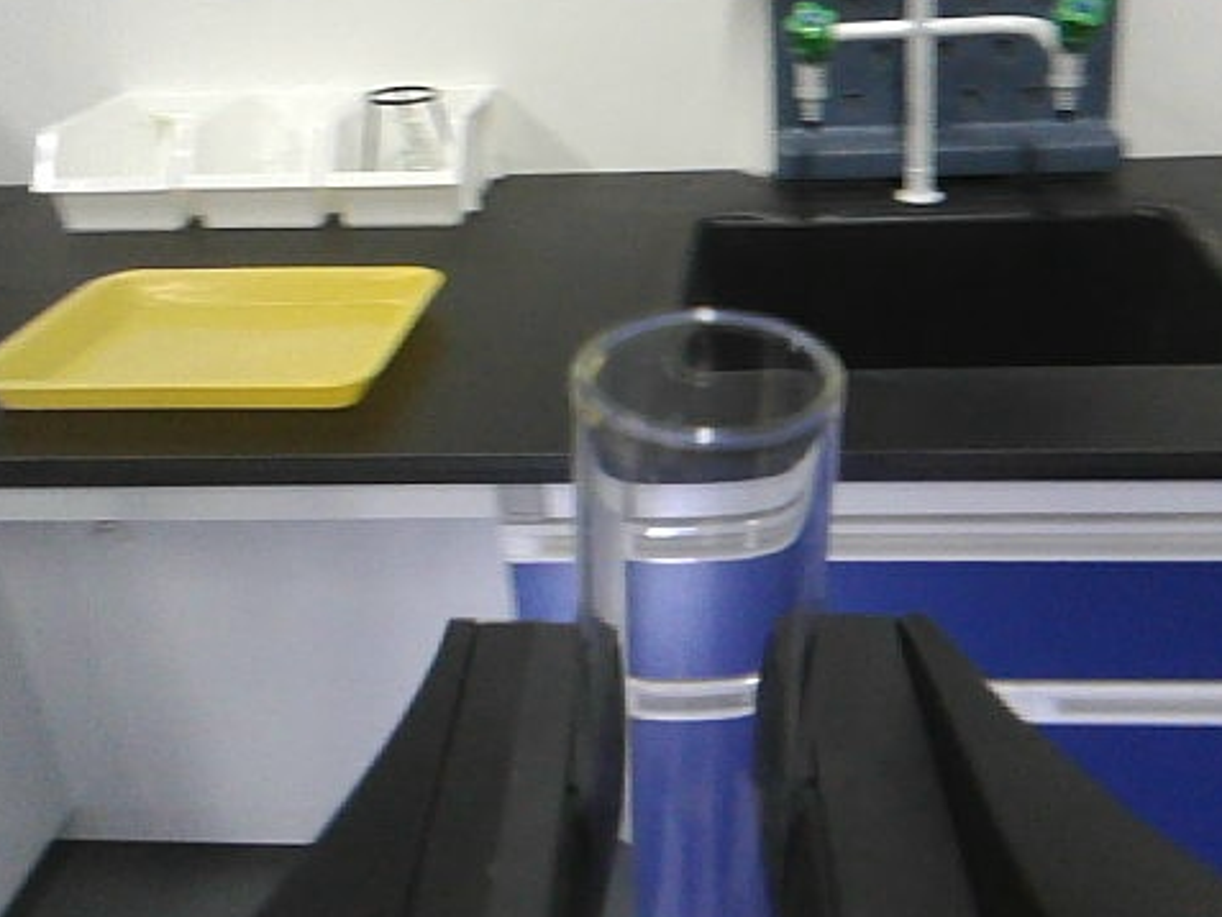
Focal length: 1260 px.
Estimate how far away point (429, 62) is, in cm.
153.3
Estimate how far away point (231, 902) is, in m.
1.48
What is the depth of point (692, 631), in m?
0.11
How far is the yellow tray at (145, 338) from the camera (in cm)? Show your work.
Real span ≈ 33.6 cm
Opposite edges: (5, 340), (403, 335)
Span in the image = sqrt((403 - 5)^2 + (340 - 335)^2) = 398 px
Distance from the camera = focal length * real span / span in the image = 1260 * 33.6 / 398 = 106.4 cm
